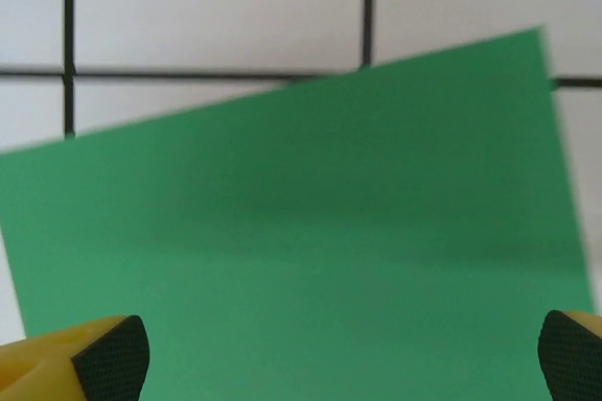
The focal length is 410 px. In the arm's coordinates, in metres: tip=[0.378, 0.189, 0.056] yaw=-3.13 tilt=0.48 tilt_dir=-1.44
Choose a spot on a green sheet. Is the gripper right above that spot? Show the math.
Green sheet: at (342, 252)
Going straight down, the gripper lands at: (350, 289)
Gap right in the picture ≈ -0.003 m
Gap up in the picture ≈ 0.012 m
Picture right, in the arm's axes = (cos(yaw), sin(yaw)) = (cos(-3.13), sin(-3.13)) = (-1.000, -0.012)
Picture up, in the arm's axes = (-sin(yaw), cos(yaw)) = (0.012, -1.000)
Move = gap right × picture right + gap up × picture up = -0.003 × (-1.000, -0.012) + 0.012 × (0.012, -1.000) = (0.003, -0.012) m
New position = tip + move = (0.378, 0.189) + (0.003, -0.012) = (0.381, 0.177) m
Length of the move = √(0.003² + (-0.012)²) = 0.012 m
Lined up (within 0.02 m)? 0.012 < 0.02, so yes
